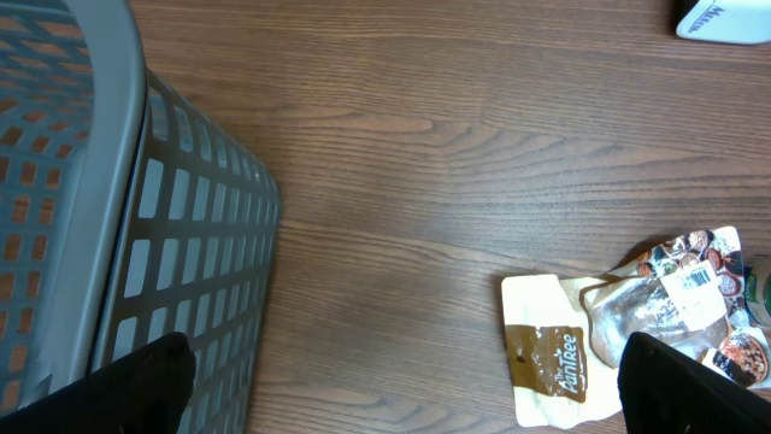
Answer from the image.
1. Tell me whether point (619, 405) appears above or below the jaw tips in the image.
below
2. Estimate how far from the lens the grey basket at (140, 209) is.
16.6 cm
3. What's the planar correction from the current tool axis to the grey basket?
10.5 cm to the left; 0.3 cm up
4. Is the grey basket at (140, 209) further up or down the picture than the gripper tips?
up
